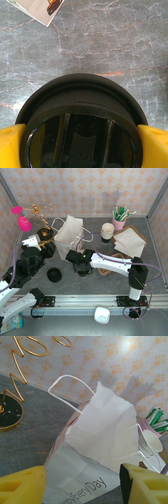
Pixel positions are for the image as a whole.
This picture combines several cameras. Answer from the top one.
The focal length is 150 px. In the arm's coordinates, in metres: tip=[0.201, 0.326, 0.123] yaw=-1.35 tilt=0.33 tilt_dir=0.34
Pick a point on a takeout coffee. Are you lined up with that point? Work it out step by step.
Takeout coffee: at (80, 130)
Spot straight below the gripper: (82, 132)
Gap right in the image ~ -0.001 m
Gap up in the image ~ 0.005 m
Image right, in the arm's axes = (cos(yaw), sin(yaw)) = (cos(-1.35), sin(-1.35)) = (0.219, -0.976)
Image up, in the arm's axes = (-sin(yaw), cos(yaw)) = (0.976, 0.219)
Move = gap right * image right + gap up * image up = -0.001 * (0.219, -0.976) + 0.005 * (0.976, 0.219) = (0.005, 0.002) m
Target = tip + move = (0.201, 0.326) + (0.005, 0.002) = (0.206, 0.328) m
Distance to move = sqrt(0.005**2 + 0.002**2) = 0.005 m
Lined up (within 0.02 m)? 0.005 < 0.02, so yes
